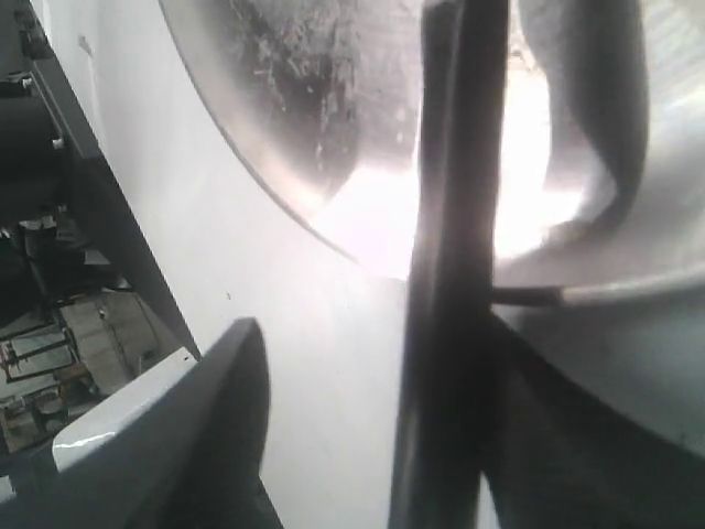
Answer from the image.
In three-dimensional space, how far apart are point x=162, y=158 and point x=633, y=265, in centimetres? approximately 23.4 centimetres
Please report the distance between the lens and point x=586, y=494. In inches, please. approximately 2.3 inches
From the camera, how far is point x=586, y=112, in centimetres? approximately 8.9 centimetres
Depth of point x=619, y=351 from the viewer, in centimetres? approximately 9.9 centimetres
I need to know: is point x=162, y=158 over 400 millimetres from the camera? no
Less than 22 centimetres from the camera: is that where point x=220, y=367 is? yes
